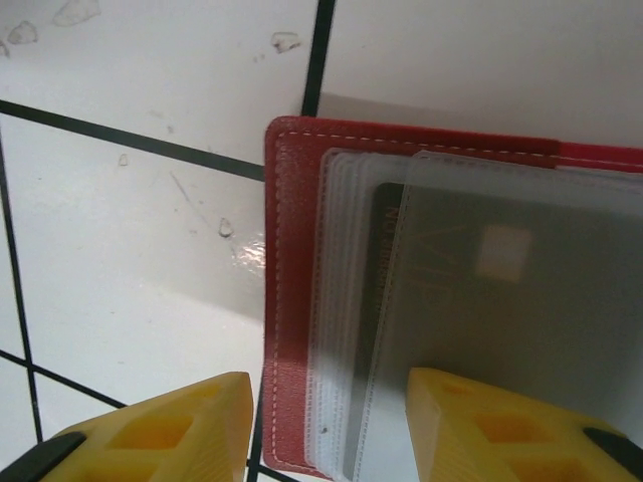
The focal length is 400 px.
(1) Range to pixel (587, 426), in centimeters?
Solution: 6.3
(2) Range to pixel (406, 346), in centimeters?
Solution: 9.0
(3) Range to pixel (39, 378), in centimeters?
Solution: 15.8
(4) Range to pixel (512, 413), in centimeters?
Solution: 6.9
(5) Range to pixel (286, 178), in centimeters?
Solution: 9.0
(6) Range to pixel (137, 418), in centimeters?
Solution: 6.9
